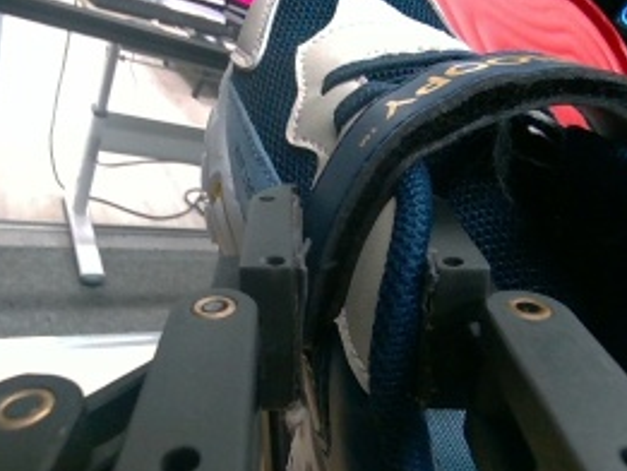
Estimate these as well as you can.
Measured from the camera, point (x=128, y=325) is 1.455 m away.
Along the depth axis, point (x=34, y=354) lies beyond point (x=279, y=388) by 0.387 m.
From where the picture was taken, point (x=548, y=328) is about 0.070 m away.
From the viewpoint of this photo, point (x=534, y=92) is 0.095 m away.
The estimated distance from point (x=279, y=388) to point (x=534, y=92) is 0.069 m.
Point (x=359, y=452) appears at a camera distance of 0.087 m.
